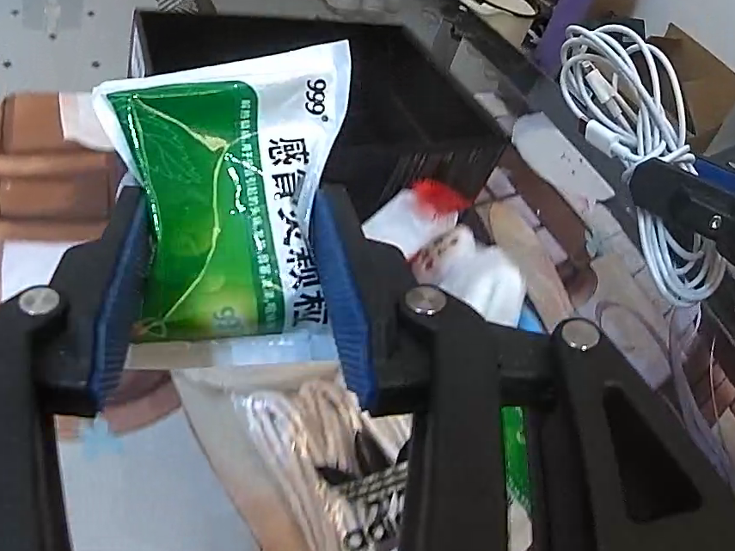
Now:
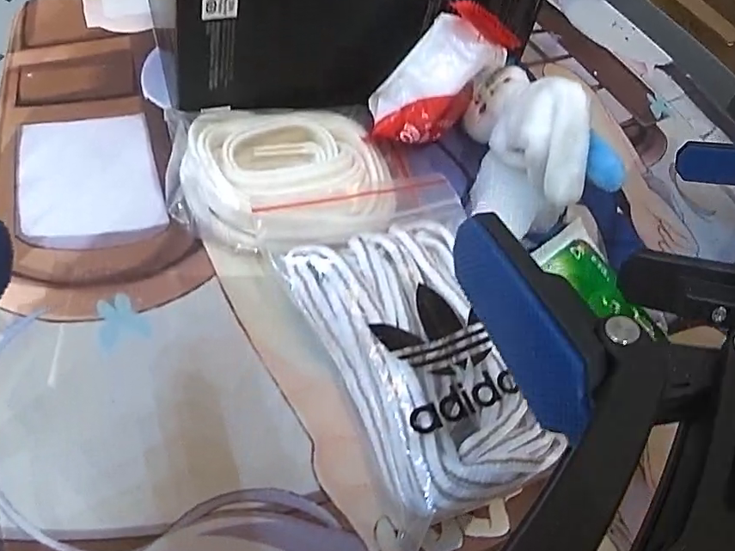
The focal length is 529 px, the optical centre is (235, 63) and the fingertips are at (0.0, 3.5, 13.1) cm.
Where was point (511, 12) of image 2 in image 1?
[466, 176]
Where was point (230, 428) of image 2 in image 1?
[193, 535]
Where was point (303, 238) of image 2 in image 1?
[262, 383]
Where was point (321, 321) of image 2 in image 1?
[274, 458]
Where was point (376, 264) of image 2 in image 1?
[323, 410]
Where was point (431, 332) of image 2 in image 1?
[364, 470]
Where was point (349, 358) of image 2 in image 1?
[296, 489]
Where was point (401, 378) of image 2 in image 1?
[338, 508]
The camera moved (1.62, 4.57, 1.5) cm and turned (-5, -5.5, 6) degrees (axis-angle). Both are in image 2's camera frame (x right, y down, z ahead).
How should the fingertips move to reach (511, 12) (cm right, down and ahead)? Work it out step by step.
Match in image 1: (466, 176)
Lens distortion: too large to triangulate
Estimated depth ~ 22.4 cm
Right of the camera ~ 12.9 cm
Down from the camera ~ -2.4 cm
Offset = (right, down, depth) - fingertips = (12.9, -2.4, 22.4) - (0.0, 3.5, 13.1) = (12.9, -5.9, 9.3) cm
Between the fingers? no
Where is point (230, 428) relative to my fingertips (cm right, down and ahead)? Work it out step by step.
Match in image 1: (193, 535)
Lens distortion: large, but it has little effect on this depth
Corrected for the turn = (193, 535) rotated by (5, 5.5, -6) degrees = (289, 458)
Parallax in x = 289 - 230 = 59 px
Pixels from centre = 289 - 235 = 54 px
Depth = (focal length * move right - pixels from centre * move ahead) / parallax = (529 * 1.62 - 54 * 1.5) / 59 = (856.98 - 81) / 59 = 775.98 / 59 = 13.2 cm
Right of the camera ~ -0.2 cm
Down from the camera ~ 11.0 cm
Offset = (right, down, depth) - fingertips = (-0.2, 11.0, 13.2) - (0.0, 3.5, 13.1) = (-0.2, 7.5, 0.1) cm
Between the fingers? no
